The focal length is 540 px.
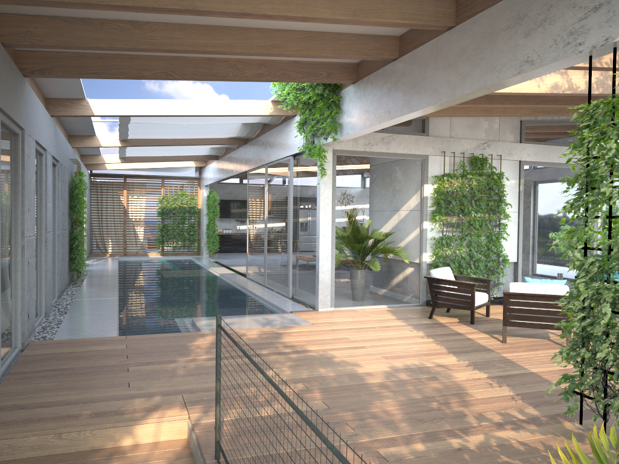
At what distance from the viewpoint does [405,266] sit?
935cm

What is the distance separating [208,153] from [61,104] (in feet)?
27.0

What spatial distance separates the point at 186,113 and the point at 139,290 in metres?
4.27

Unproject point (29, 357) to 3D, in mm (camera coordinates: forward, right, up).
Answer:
(5680, -2963, -1329)

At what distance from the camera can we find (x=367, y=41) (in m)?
6.18

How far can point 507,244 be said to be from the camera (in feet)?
32.9

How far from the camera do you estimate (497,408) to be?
14.2 ft

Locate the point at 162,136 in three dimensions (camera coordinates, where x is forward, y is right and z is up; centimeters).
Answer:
(1239, -339, 220)

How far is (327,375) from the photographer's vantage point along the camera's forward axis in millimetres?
5170

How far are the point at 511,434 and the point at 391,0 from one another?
3.86 meters

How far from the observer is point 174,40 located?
545 cm

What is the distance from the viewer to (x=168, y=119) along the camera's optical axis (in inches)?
399

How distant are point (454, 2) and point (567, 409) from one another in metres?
3.85

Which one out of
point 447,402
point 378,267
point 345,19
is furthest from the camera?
point 378,267

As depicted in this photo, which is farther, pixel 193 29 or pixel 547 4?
pixel 193 29

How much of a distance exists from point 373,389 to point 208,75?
171 inches

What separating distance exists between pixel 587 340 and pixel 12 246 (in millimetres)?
5533

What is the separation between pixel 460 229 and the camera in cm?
955

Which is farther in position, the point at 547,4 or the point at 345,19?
the point at 345,19

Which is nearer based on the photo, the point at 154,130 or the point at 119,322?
the point at 119,322

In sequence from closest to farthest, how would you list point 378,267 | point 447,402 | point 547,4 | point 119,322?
1. point 547,4
2. point 447,402
3. point 119,322
4. point 378,267

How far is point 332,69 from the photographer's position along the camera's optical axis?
730cm

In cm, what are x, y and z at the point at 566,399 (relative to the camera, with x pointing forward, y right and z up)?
(401, 192, -125)
